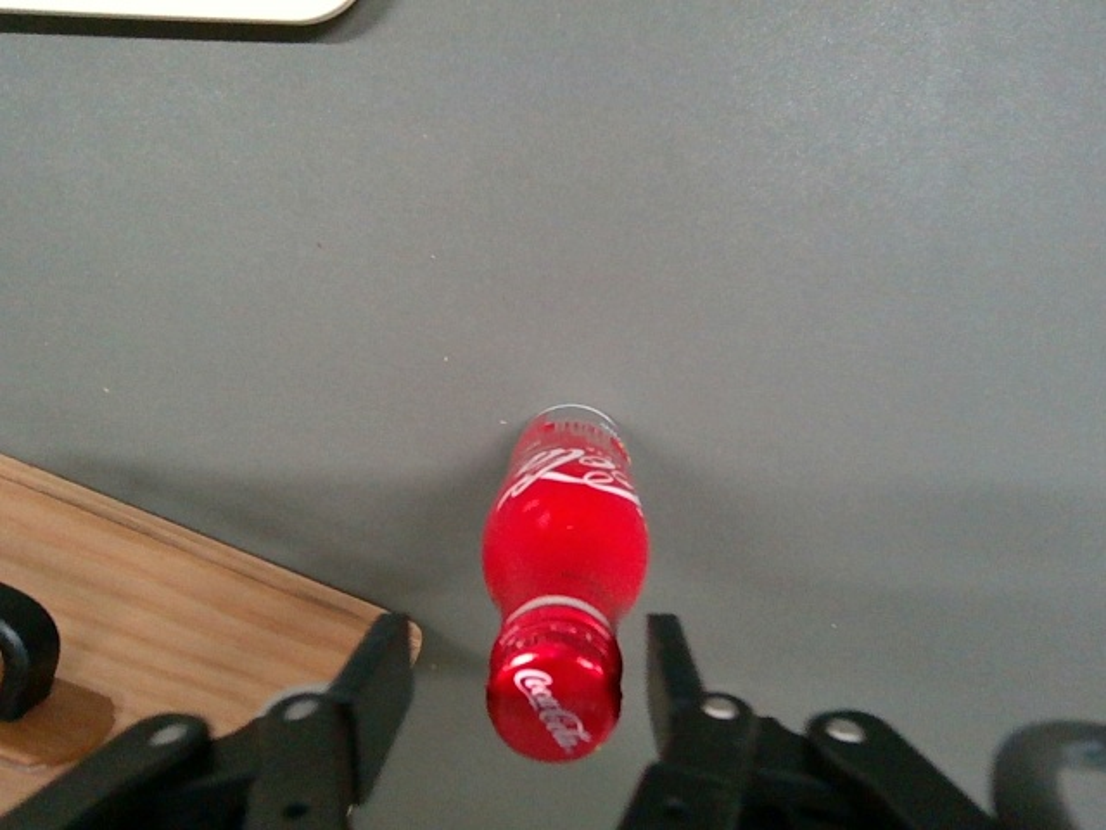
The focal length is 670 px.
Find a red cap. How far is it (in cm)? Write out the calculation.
Pixel: (555, 692)
Edge pixels: (550, 761), (557, 606)
Apparent size = sqrt((557 - 550)^2 + (761 - 606)^2) = 155 px
True size ≈ 3.0 cm
Distance = focal length * true size / apparent size = 670 * 3.0 / 155 = 13.0 cm
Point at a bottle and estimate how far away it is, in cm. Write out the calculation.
Pixel: (565, 536)
Edge pixels: (486, 582), (641, 582)
Apparent size = 641 - 486 = 155 px
True size ≈ 4.3 cm
Distance = focal length * true size / apparent size = 670 * 4.3 / 155 = 18.6 cm
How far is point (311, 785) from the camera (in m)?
0.080
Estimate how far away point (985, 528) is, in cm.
32.2
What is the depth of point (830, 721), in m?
0.101
